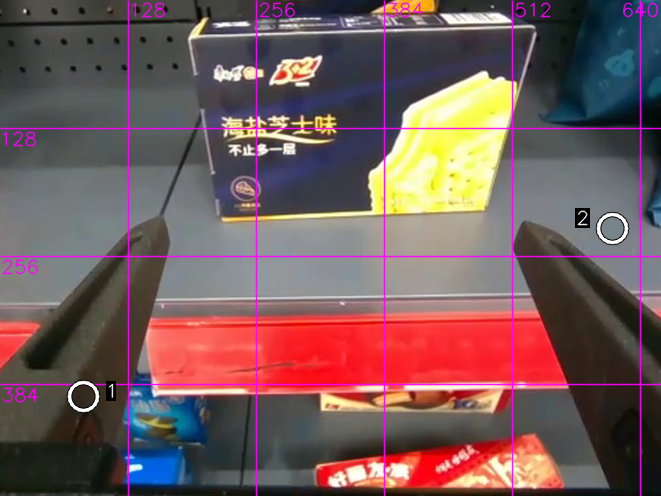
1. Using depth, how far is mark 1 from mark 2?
291 mm.
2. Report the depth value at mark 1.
72 mm.
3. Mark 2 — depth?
273 mm.
